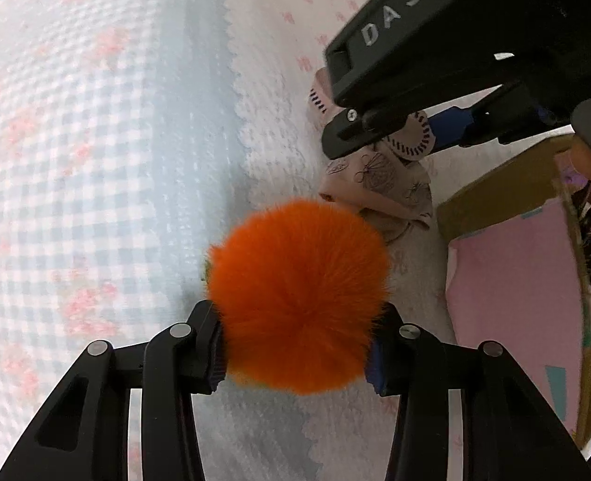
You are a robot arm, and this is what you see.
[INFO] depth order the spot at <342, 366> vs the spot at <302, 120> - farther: The spot at <302, 120>.
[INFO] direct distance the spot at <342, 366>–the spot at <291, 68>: 18 centimeters.
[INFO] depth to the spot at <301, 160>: 16 centimeters.
